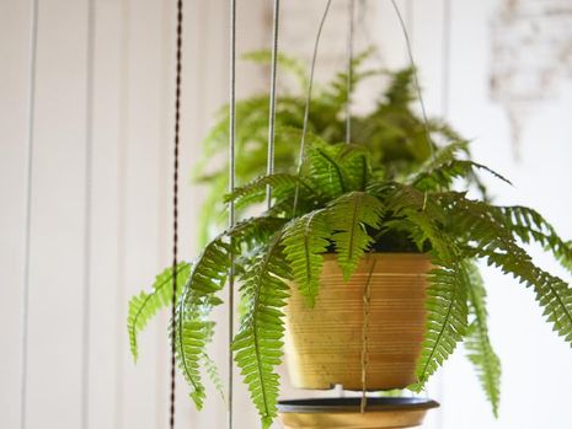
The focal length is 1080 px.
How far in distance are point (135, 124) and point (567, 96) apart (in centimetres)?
128

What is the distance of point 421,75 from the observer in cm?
331

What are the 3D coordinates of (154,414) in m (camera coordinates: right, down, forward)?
(-0.39, 0.60, 3.24)

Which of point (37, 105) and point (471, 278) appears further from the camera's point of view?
point (37, 105)

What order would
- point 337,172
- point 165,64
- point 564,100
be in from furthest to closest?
point 165,64 > point 564,100 > point 337,172

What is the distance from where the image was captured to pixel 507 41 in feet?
9.80

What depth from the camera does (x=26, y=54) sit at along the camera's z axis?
9.68 feet

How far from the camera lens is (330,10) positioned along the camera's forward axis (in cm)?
365

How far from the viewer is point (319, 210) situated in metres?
1.39

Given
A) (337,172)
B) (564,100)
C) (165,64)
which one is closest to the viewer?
(337,172)

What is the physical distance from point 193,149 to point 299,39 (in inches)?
21.3

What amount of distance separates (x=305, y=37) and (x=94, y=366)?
51.8 inches

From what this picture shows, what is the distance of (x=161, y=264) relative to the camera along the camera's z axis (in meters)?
3.32

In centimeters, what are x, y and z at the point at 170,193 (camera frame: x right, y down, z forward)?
(-36, -6, 334)

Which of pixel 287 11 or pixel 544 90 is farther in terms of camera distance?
pixel 287 11

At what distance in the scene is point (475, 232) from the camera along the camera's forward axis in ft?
4.82

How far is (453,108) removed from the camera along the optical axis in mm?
3203

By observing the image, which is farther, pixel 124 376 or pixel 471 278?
pixel 124 376

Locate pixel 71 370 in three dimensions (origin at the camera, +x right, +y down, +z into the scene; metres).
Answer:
(-0.61, 0.45, 3.07)

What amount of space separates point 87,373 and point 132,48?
984 millimetres

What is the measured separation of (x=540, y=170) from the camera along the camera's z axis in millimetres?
2883

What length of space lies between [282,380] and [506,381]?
2.61 ft

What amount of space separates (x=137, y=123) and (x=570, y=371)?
145 cm
